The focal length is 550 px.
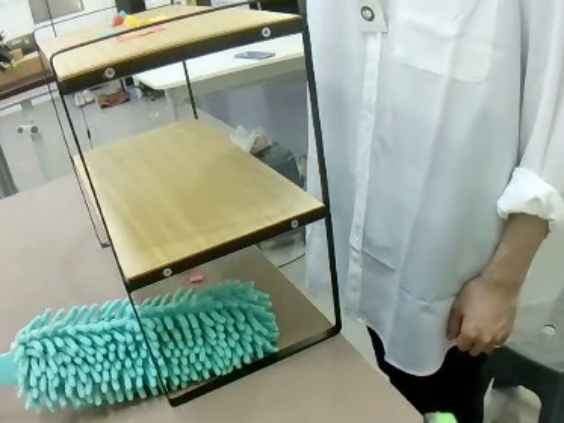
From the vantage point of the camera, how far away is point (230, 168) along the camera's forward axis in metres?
0.641

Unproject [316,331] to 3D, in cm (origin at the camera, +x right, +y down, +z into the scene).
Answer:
(4.0, 13.6, 60.7)

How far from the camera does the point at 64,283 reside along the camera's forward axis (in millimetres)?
771

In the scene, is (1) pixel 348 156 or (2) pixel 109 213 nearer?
(2) pixel 109 213

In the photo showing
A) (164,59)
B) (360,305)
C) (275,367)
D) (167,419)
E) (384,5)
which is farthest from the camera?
(360,305)

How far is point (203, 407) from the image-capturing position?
52.3 centimetres

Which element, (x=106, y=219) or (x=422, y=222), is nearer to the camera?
(x=106, y=219)

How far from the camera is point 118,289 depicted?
735 millimetres

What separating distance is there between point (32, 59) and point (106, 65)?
2.369 m

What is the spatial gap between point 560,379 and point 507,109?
69.2cm

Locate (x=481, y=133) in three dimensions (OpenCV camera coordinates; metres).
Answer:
(0.235, -0.096, 0.612)

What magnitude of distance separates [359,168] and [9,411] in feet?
1.802

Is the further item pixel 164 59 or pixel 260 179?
pixel 260 179

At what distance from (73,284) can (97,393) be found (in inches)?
11.33

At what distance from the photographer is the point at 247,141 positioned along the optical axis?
231.6 centimetres

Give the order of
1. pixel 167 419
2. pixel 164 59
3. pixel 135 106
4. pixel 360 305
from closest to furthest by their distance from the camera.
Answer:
pixel 164 59 < pixel 167 419 < pixel 360 305 < pixel 135 106

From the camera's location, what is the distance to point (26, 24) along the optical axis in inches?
224.39

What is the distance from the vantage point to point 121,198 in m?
0.610

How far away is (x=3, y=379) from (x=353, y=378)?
1.192 feet

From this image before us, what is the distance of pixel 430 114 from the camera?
2.066 ft

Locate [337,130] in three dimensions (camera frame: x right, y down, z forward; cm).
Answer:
(8.5, -12.3, 81.6)

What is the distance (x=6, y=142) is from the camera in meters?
2.922

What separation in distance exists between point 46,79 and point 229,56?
860 millimetres
